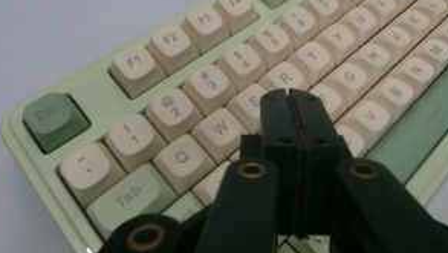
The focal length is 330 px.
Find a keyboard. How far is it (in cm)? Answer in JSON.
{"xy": [399, 19], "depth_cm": 17.8}
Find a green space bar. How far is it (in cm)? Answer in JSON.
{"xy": [404, 147], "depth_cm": 13.8}
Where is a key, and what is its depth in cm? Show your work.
Pixel: (184, 161)
Edges: (165, 178), (201, 149)
Size in pixels = sqrt((201 - 165)**2 + (178 - 149)**2) = 46 px
Physical size ~ 1.7 cm
Depth = focal length * physical size / size in pixels = 330 * 1.7 / 46 = 12.2 cm
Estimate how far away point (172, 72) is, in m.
0.150
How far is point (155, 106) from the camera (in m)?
0.133
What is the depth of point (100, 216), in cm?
11.3
